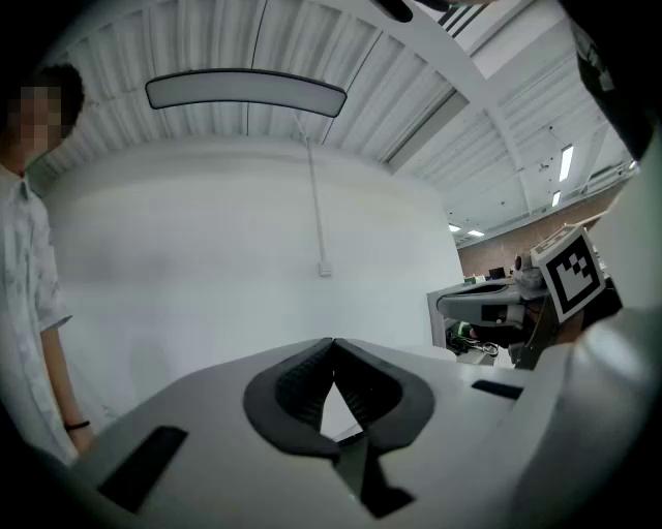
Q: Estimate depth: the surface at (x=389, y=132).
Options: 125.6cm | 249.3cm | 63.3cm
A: 125.6cm
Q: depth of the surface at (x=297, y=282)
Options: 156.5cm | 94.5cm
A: 94.5cm
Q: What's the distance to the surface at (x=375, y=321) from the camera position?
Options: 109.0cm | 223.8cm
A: 109.0cm
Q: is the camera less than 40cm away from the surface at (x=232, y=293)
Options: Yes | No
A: No
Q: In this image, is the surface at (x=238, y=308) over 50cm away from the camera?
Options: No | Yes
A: Yes
